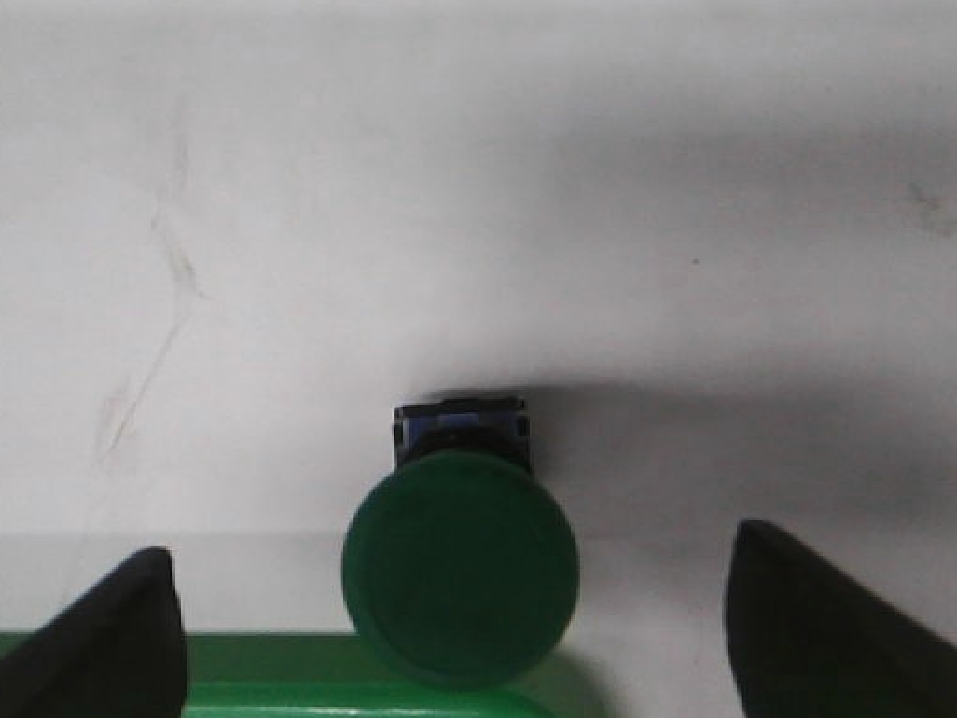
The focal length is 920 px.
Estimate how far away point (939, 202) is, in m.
0.217
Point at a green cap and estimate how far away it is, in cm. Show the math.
Position in the image: (461, 566)
Edge pixels: (342, 568), (579, 568)
Apparent size = 579 - 342 = 237 px
True size ~ 3.8 cm
Depth = focal length * true size / apparent size = 920 * 3.8 / 237 = 14.8 cm
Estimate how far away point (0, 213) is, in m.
0.226
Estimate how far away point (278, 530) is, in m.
0.228
